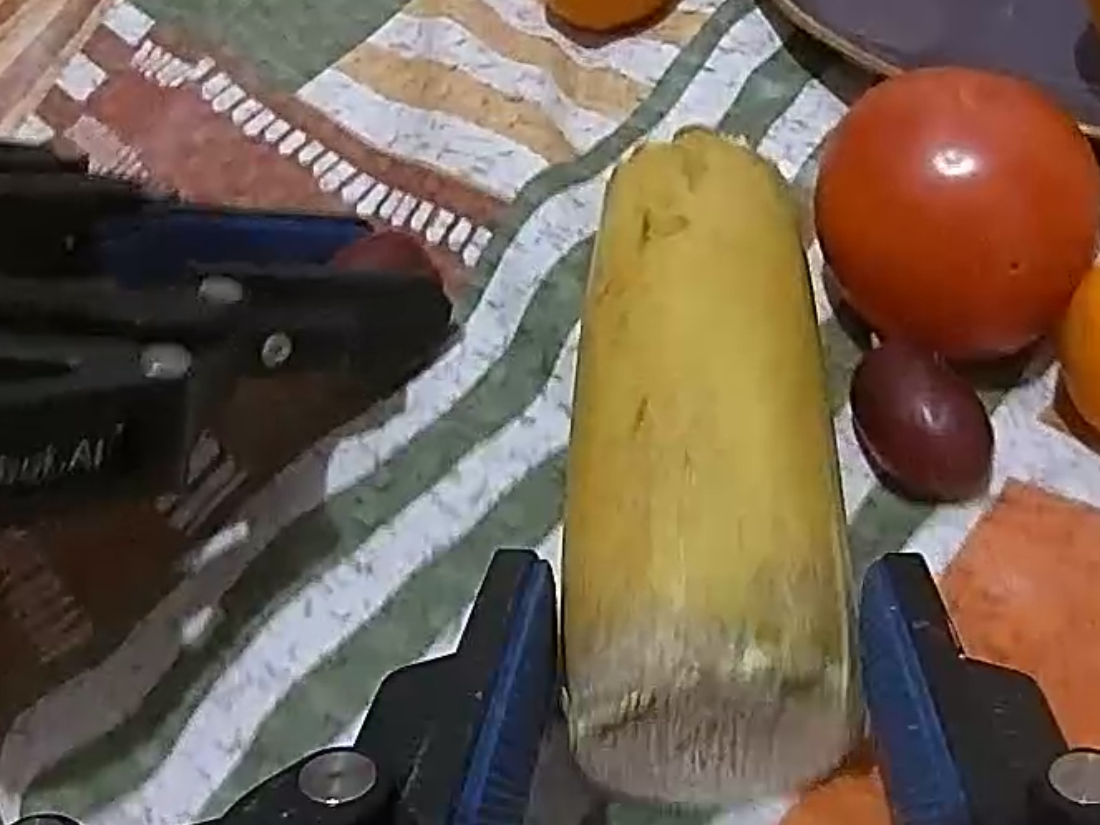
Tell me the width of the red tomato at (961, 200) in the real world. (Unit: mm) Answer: Maybe 47 mm.
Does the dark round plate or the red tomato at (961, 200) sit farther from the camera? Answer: The dark round plate is the more distant one.
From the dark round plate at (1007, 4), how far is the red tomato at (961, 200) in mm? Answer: Best guess: 100 mm.
